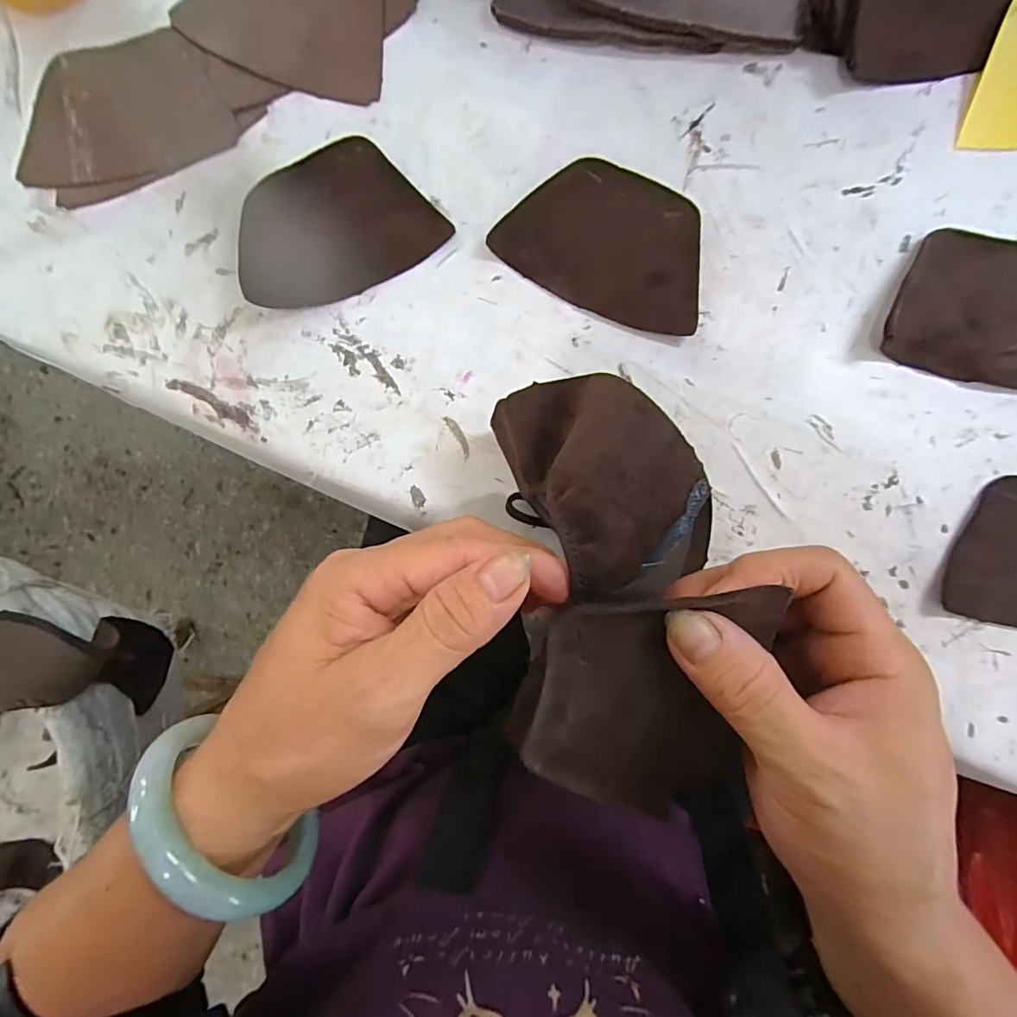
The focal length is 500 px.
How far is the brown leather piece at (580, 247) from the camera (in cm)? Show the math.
Opposite edges: (489, 231), (698, 321)
Real span ~ 11.7 cm
Span in the image = sqrt((698 - 489)**2 + (321 - 231)**2) = 228 px
Distance = focal length * real span / span in the image = 500 * 11.7 / 228 = 25.7 cm
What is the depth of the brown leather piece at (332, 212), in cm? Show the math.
Opposite edges: (242, 294), (429, 201)
Real span ~ 10.7 cm
Span in the image = sqrt((429 - 242)**2 + (294 - 201)**2) = 209 px
Distance = focal length * real span / span in the image = 500 * 10.7 / 209 = 25.6 cm
